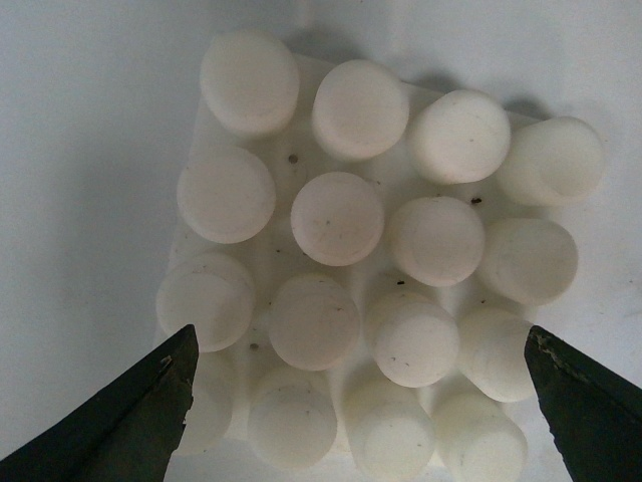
Relative to the surface at (235, 180), the surface at (571, 45) is further back by 3.7 centimetres.
Relative to the surface at (46, 89), the surface at (593, 324) is further back by 2.8 centimetres.
The distance between the lens and the surface at (16, 185) is 13.3 centimetres.
Judging by eye, the surface at (485, 260) is 13.6 centimetres from the camera.
Seen from the camera, the surface at (441, 449) lies at a depth of 14.0 centimetres.
The surface at (235, 180) lies at a distance from the surface at (571, 45) of about 13.7 centimetres.
